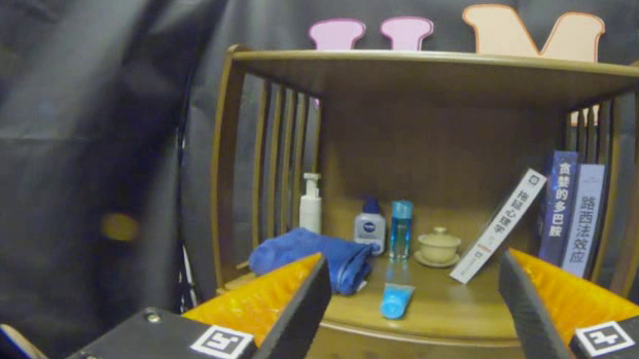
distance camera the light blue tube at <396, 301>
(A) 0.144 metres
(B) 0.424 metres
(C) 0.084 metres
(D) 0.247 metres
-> (B)
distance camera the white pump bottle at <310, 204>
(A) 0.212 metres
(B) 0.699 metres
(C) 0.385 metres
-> (B)
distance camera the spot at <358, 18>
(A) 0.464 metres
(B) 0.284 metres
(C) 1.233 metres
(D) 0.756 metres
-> (D)
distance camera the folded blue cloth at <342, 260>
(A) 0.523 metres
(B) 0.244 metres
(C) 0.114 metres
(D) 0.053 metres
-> (A)
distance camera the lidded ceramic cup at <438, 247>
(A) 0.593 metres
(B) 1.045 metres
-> (A)
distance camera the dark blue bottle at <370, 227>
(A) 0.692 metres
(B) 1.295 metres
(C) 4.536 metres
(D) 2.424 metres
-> (A)
